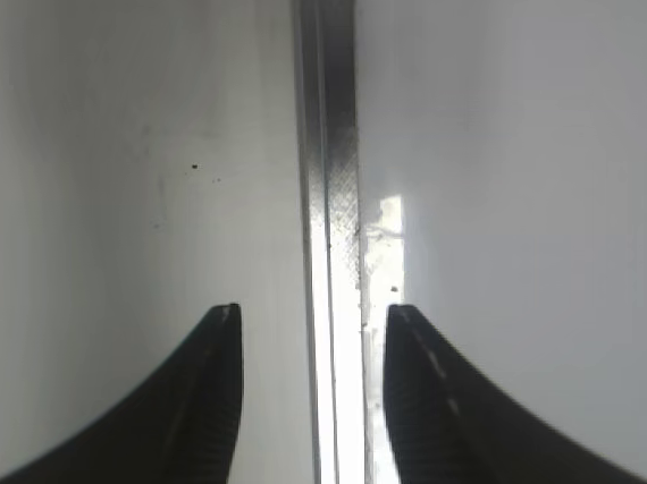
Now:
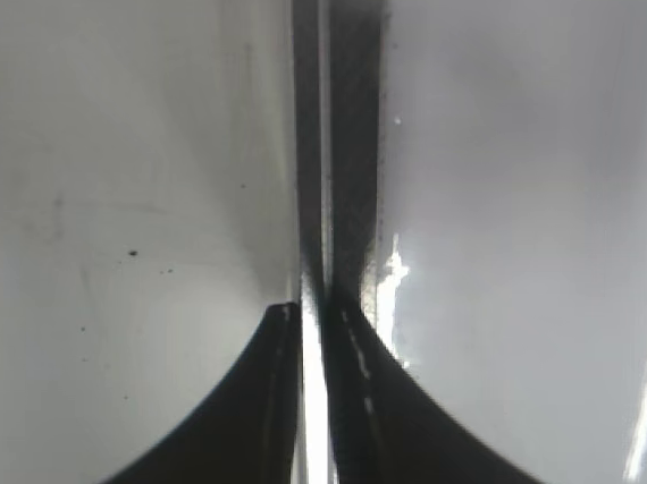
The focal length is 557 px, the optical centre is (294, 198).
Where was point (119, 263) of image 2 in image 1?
[185, 173]
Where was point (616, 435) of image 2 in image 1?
[532, 299]
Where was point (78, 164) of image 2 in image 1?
[167, 102]
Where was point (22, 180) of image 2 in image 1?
[131, 114]
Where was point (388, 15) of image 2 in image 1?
[356, 3]
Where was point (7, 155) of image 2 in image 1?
[123, 97]
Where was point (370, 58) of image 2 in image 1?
[346, 29]
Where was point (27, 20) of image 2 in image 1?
[144, 12]
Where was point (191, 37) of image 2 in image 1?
[240, 20]
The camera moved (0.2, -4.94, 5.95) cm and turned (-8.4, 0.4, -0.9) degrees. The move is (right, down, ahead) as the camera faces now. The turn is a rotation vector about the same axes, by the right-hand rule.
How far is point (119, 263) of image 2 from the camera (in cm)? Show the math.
In image 1: (185, 173)
Lens distortion: small
Without the rotation = (185, 173) rotated by (8.4, -0.4, 0.9) degrees = (180, 88)
Parallax in y = 88 − 263 = -175 px
Pixels from centre = 88 − 198 = -110 px
Depth = (focal length × move down − pixels from centre × move ahead) ÷ parallax = (557 × (-4.94) − (-110) × 5.95) ÷ (-175) = (-2751.58 − (-654.5)) ÷ (-175) = -2097.08 ÷ (-175) = 12.0 cm
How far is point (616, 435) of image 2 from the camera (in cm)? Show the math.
In image 1: (532, 299)
Lens distortion: small
Without the rotation = (532, 299) rotated by (8.4, -0.4, 0.9) degrees = (523, 220)
Parallax in y = 220 − 435 = -215 px
Pixels from centre = 220 − 198 = 22 px
Depth = (focal length × move down − pixels from centre × move ahead) ÷ parallax = (557 × (-4.94) − 22 × 5.95) ÷ (-215) = (-2751.58 − 130.9) ÷ (-215) = -2882.48 ÷ (-215) = 13.4 cm
